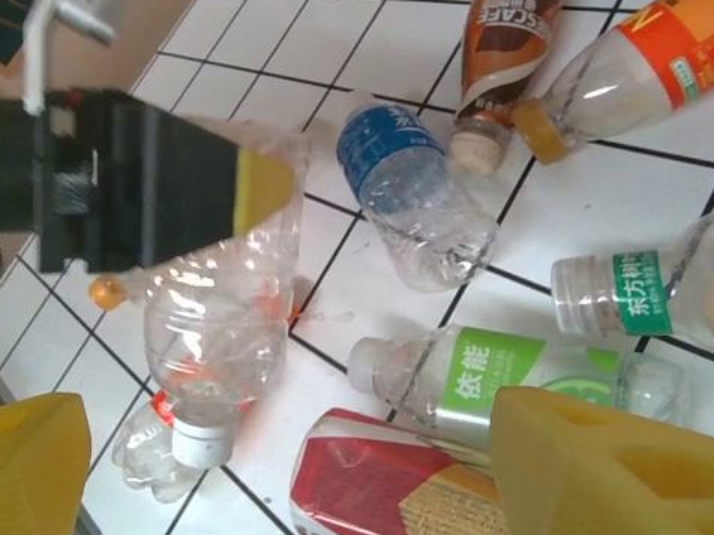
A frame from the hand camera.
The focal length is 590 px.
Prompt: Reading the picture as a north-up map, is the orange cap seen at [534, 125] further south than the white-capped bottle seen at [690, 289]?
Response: No

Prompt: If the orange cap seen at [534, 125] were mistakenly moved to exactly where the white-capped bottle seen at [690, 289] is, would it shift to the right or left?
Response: Right

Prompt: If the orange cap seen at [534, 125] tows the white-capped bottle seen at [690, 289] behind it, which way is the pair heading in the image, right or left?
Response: Left

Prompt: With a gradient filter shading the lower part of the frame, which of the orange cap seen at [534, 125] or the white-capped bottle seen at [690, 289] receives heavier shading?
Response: The white-capped bottle

